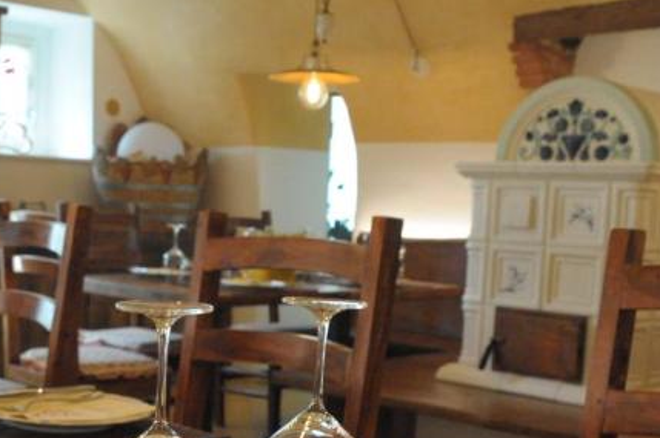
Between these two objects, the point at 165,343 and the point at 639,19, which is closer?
the point at 165,343

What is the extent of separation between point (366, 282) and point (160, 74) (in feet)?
18.2

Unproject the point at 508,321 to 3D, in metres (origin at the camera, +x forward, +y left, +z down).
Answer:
(3.49, -0.56, 0.33)

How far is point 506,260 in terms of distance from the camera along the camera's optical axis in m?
3.49

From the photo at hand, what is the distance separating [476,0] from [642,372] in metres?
2.44

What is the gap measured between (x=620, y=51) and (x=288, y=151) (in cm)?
245

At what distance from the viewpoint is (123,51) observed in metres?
6.96

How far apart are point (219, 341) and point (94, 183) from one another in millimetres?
5172

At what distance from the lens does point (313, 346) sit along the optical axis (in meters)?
1.65

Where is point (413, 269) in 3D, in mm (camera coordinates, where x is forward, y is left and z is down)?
(5917, -441, 284)

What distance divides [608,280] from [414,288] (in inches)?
110

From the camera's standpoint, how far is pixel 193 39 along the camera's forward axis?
21.2 feet

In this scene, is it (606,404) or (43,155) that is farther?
(43,155)

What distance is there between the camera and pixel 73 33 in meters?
6.96

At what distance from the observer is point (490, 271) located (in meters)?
3.53

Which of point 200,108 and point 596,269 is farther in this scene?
point 200,108

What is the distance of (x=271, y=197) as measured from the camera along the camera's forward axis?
22.6 feet

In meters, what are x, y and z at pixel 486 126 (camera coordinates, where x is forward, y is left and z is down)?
(5.84, -0.80, -0.48)

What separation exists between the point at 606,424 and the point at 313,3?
4554mm

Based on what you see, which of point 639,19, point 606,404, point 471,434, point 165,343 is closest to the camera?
point 165,343

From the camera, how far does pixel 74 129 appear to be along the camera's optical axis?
691cm

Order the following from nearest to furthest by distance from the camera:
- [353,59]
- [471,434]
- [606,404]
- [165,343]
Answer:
1. [165,343]
2. [606,404]
3. [471,434]
4. [353,59]

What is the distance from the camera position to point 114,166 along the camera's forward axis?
6.64 m
